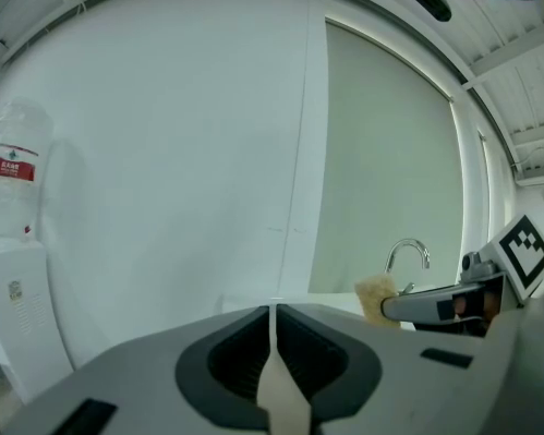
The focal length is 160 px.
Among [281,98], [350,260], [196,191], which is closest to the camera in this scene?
[196,191]

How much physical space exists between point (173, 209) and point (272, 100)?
1.524 ft

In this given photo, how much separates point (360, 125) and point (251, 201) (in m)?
0.69

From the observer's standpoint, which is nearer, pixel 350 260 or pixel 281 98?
pixel 281 98

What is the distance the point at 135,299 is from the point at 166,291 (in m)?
0.12

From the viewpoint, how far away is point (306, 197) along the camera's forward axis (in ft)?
1.61

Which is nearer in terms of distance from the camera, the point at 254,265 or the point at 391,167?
the point at 254,265

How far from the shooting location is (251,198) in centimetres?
46.4

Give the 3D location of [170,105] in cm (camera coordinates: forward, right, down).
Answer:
(43.4, -33.0, -37.1)

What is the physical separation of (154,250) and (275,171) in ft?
1.38

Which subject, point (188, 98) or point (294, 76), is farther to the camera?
point (294, 76)

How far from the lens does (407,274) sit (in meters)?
0.73

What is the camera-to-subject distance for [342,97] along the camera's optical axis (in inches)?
27.48

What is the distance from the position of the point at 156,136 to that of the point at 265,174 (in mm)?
365

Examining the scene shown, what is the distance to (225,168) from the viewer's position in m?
0.46

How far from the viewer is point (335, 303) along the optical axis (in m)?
0.48

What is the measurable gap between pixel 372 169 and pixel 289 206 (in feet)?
1.70

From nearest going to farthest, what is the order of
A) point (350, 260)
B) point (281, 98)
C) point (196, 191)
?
1. point (196, 191)
2. point (281, 98)
3. point (350, 260)

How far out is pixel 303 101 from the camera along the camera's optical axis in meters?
0.51

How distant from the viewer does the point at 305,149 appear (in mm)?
497

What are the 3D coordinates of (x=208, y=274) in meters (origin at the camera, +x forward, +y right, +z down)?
(0.433, -0.179, 0.159)

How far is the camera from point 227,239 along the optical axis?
1.466 ft

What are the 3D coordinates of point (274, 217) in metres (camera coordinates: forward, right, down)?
(0.472, 0.006, 0.000)
